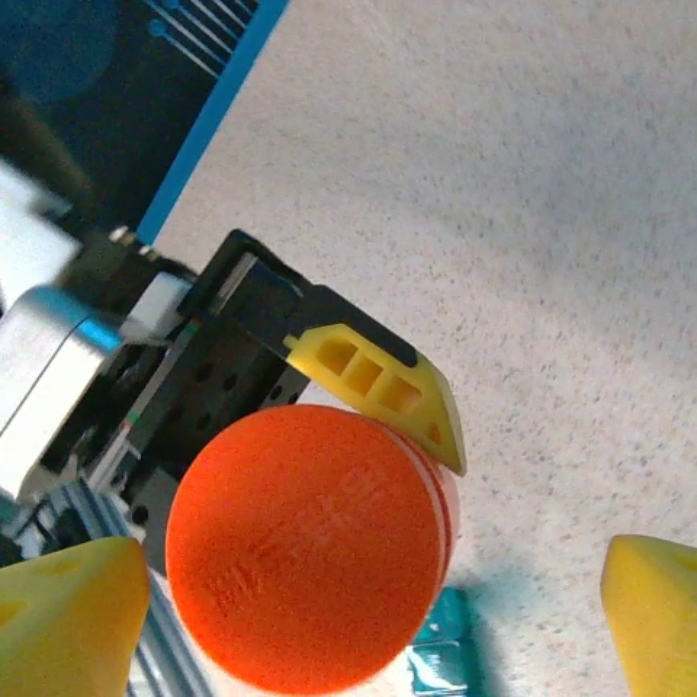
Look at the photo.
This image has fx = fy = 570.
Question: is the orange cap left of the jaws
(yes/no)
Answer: Yes

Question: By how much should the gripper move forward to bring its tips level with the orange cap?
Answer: Approx. 6 mm

